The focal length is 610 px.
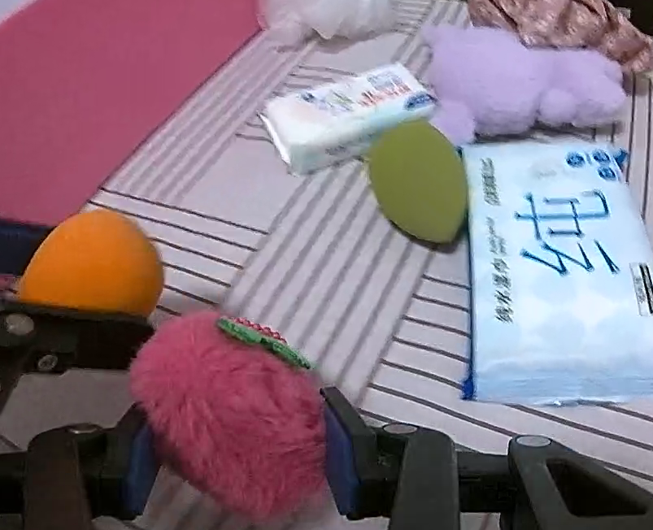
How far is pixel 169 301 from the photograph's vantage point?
240mm

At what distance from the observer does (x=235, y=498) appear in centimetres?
13.0

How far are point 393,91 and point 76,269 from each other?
18.6 cm

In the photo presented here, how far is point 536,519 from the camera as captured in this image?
75 millimetres

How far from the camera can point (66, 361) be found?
145mm

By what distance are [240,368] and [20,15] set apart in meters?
0.19

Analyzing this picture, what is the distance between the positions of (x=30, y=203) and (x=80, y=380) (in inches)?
3.73

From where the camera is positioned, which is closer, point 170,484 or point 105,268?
point 105,268

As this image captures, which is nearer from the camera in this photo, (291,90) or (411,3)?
(291,90)

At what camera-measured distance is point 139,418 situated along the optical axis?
0.12 meters

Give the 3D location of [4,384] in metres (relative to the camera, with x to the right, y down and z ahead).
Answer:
(-0.068, 0.026, 0.115)

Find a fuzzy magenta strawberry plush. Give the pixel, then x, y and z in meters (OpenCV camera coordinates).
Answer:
[230,412], at (-0.020, 0.032, 0.129)

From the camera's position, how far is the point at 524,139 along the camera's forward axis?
282 mm

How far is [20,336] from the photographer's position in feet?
0.41

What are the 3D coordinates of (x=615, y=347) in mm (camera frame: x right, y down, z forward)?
(97, 27, 184)

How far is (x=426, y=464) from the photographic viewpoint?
0.09 metres

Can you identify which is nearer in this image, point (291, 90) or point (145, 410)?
point (145, 410)

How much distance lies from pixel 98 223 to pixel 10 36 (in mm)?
123
